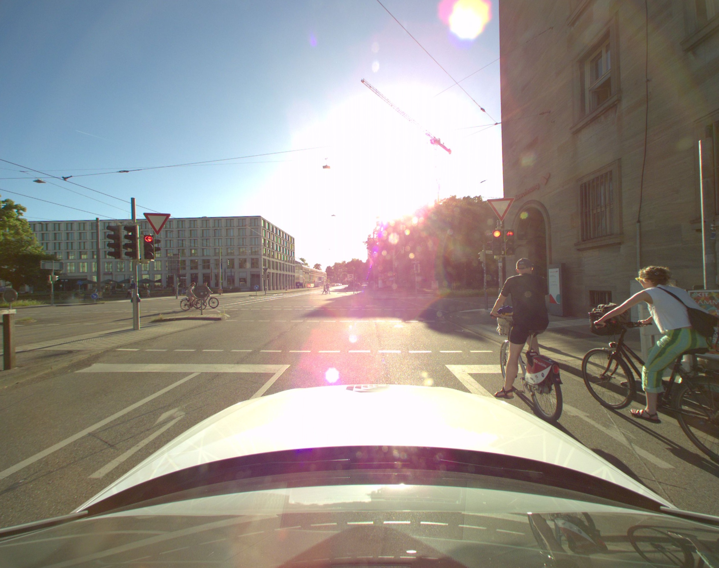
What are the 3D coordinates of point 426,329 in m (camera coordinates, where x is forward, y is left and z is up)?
(9.21, -2.11, -1.60)

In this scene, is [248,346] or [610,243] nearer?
[248,346]

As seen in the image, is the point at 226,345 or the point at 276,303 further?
the point at 276,303

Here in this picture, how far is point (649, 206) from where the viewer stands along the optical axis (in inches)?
278

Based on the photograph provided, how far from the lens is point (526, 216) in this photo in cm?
1310

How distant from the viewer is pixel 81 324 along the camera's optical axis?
37.5ft

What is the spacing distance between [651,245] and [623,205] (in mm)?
1434

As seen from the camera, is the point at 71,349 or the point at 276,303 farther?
the point at 276,303

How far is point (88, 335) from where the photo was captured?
8.51 meters

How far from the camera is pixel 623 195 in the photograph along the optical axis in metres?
7.77

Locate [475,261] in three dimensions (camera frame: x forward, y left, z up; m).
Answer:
(42.49, -17.46, 3.28)

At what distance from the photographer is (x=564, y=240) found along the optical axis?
10089 mm

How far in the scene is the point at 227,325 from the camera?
33.3 ft

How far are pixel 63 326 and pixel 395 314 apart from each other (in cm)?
1438

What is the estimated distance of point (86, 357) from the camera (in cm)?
578

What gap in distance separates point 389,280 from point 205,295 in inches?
2588

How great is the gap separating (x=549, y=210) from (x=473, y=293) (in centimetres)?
1461

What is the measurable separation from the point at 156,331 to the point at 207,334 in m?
1.78

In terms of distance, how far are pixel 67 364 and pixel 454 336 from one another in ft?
29.2

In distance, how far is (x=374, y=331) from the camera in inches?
351

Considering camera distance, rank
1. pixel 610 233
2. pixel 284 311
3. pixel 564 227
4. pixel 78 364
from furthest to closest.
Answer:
pixel 284 311, pixel 564 227, pixel 610 233, pixel 78 364

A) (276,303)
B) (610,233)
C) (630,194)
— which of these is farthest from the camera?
(276,303)

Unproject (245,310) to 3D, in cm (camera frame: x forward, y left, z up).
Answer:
(1597, 704, -165)
